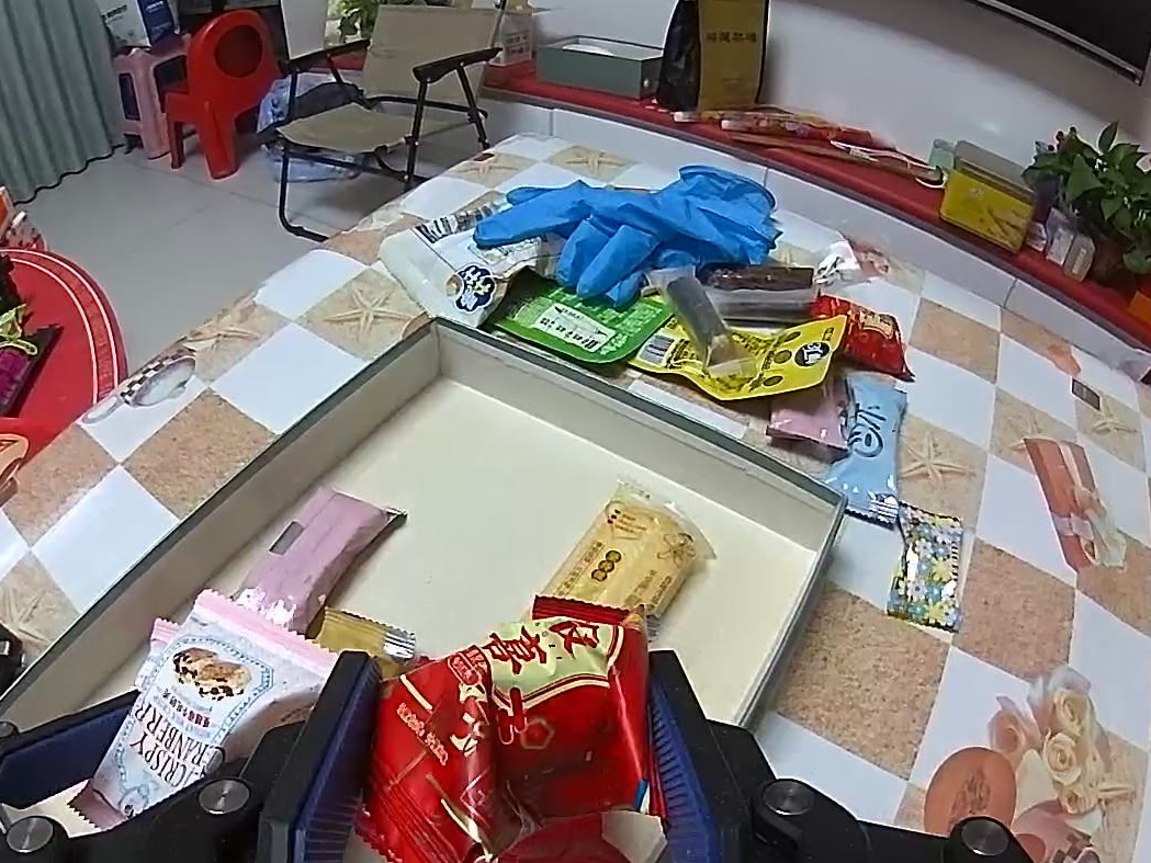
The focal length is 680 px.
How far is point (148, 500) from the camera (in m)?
0.291
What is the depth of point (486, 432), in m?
0.307
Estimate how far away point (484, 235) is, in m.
0.357
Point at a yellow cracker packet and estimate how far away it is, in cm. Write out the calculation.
Pixel: (640, 548)
Opposite edges: (585, 533), (673, 597)
Size in pixels = sqrt((673 - 585)**2 + (597 - 533)**2) = 109 px
Real size ~ 4.0 cm
Depth = focal length * real size / size in pixels = 680 * 4.0 / 109 = 25.0 cm
